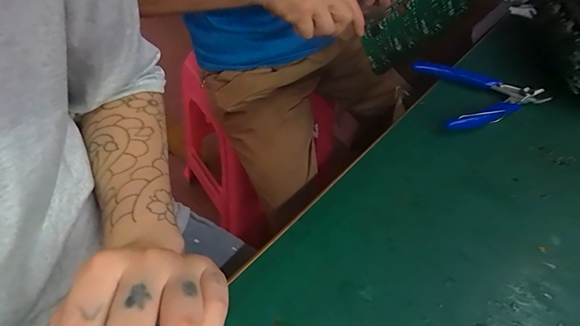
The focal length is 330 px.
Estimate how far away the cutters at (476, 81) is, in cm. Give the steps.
Edges: (411, 66), (552, 99)
True span ≈ 14.2 cm
Apparent span = √((552 - 411)² + (99 - 66)²) = 145 px
Depth = focal length × true span / apparent span = 330 × 14.2 / 145 = 32.3 cm
